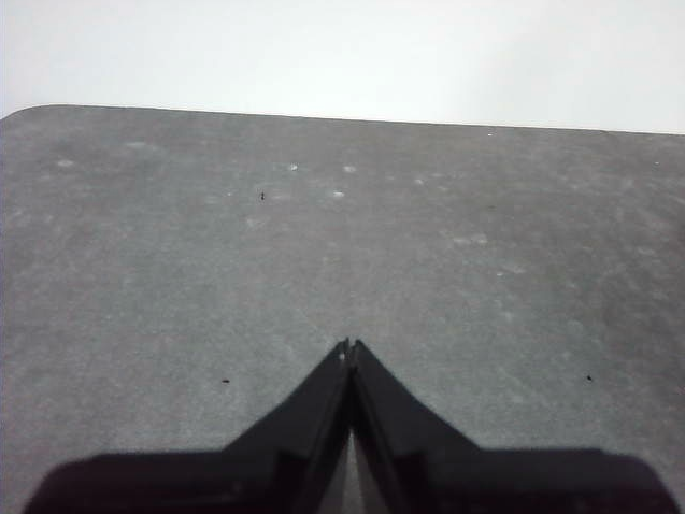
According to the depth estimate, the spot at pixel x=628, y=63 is 27.7 in from the camera.
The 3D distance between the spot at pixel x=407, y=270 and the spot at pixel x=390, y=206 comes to 4.4 in.
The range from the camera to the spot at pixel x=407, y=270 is 15.3 in.
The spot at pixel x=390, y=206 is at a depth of 19.1 in.
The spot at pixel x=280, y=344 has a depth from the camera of 12.1 in.
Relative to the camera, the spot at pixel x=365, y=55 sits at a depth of 26.8 in.
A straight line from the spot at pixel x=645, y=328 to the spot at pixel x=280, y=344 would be 10.1 in long.
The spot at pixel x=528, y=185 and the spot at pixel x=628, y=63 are 12.7 in apart.
